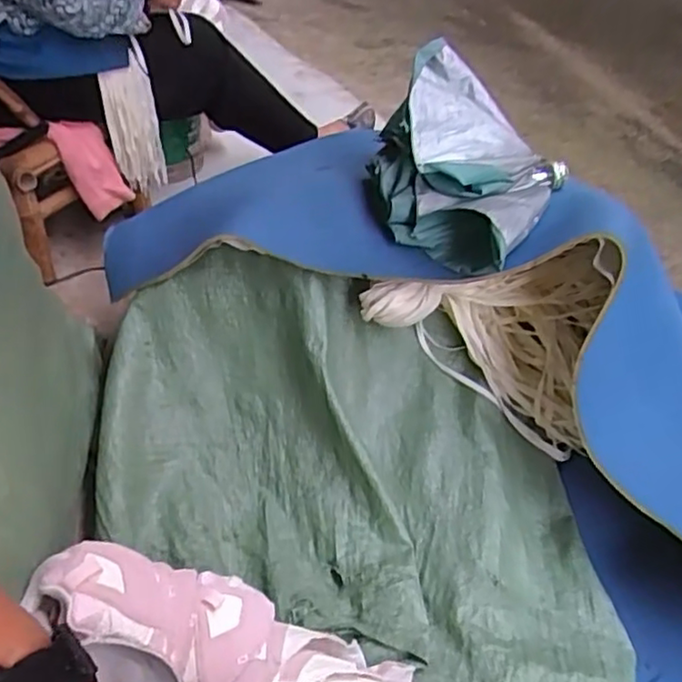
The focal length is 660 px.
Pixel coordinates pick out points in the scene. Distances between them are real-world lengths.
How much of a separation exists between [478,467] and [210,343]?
1.288ft

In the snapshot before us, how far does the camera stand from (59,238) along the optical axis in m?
1.229

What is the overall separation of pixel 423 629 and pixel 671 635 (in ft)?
0.952

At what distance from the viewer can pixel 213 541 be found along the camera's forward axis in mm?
829

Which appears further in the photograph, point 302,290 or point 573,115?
point 573,115

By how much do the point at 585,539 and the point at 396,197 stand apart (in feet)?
1.660

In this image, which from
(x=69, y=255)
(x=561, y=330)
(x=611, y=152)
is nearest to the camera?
(x=561, y=330)

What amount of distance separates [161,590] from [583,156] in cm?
153.5

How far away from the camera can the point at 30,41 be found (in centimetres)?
94.5

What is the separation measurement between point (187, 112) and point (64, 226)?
12.50 inches

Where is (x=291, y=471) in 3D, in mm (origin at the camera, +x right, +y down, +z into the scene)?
(-66, 173, 873)

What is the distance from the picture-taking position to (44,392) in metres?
0.678

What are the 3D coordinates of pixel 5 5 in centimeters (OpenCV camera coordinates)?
(-45.5, -45.5, 89.3)

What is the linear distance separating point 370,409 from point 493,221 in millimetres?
316

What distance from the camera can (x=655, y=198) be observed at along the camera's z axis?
1.584m

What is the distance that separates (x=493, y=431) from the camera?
0.880 meters

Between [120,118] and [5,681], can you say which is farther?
[120,118]

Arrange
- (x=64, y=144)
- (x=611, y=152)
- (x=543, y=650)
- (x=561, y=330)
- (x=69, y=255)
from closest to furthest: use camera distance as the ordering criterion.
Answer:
(x=543, y=650) < (x=561, y=330) < (x=64, y=144) < (x=69, y=255) < (x=611, y=152)

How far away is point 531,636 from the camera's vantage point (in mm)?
761

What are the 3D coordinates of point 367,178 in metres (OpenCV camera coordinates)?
(0.036, -0.219, 0.891)

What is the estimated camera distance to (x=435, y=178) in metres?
0.774

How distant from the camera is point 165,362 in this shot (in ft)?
2.934

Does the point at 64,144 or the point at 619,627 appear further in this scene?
the point at 64,144
